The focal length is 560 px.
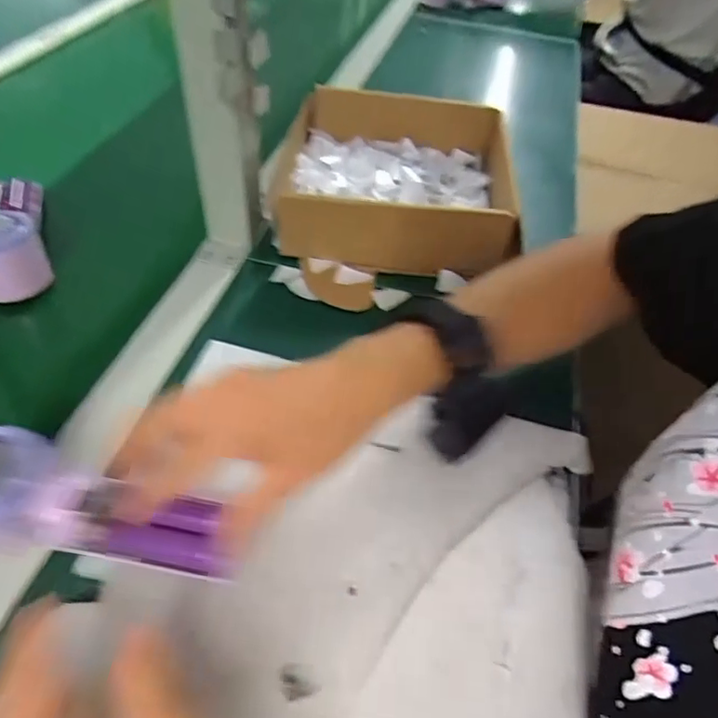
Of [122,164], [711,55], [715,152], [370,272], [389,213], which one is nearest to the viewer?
[389,213]

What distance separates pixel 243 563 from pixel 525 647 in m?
0.157

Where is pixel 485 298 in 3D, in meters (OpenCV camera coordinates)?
(0.081, -0.039, 0.354)

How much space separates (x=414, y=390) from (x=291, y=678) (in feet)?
0.531

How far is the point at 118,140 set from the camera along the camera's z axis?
0.581 meters

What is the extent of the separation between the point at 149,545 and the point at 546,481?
24.3cm

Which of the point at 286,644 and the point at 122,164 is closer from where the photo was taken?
the point at 286,644

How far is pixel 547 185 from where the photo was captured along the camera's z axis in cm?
62.0

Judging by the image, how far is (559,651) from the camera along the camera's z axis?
303 millimetres

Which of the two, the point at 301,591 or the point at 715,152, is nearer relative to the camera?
the point at 301,591

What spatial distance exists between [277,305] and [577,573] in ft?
0.954

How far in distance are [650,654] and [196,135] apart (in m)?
0.440

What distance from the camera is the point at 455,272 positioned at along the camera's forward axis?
49.2 cm

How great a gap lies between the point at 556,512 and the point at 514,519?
1.18 inches

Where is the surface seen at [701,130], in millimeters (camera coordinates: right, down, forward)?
(506, -338, 807)

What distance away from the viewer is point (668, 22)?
41.18 inches

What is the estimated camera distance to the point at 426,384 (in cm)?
32.7

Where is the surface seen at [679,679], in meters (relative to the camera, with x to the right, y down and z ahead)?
(0.127, 0.126, 0.229)

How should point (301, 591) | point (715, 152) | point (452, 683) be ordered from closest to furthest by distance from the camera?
point (452, 683), point (301, 591), point (715, 152)

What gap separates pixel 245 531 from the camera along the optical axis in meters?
0.328

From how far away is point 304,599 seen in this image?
12.55 inches

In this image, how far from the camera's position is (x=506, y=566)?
1.061ft

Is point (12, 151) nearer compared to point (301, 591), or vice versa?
point (301, 591)
